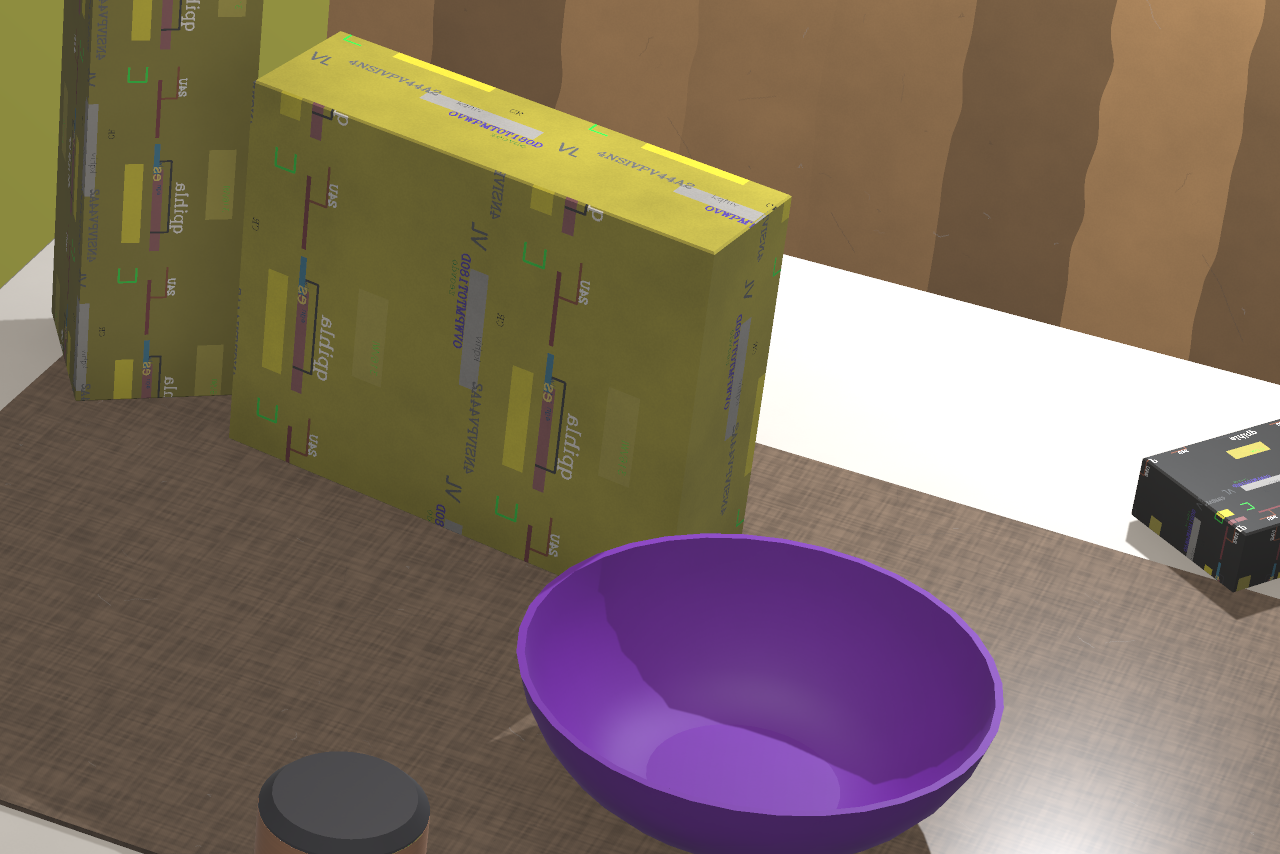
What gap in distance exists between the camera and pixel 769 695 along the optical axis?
1515 millimetres

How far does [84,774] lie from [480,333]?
24.2 cm

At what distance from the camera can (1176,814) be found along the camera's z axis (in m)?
1.493

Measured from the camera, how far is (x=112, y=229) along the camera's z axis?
1.618 m

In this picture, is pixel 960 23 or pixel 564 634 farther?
pixel 960 23

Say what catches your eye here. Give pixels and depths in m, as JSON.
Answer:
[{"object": "bowl", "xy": [756, 693], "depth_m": 1.515}]

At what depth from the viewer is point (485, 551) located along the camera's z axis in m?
1.594

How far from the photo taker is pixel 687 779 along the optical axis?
1470 mm

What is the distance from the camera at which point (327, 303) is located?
1.587 m

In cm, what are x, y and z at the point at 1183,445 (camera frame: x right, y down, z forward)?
(23.6, 0.8, 173.2)

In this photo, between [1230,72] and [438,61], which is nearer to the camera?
[1230,72]

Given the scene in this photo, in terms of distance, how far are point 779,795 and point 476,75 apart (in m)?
0.695

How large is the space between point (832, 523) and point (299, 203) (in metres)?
0.258

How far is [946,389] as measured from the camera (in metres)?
1.751

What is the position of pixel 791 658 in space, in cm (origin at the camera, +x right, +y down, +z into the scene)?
(5.8, 8.8, 152.0)

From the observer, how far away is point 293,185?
1571 mm

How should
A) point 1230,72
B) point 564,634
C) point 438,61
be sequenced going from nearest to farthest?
point 564,634 → point 1230,72 → point 438,61

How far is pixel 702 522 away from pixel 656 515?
0.026m
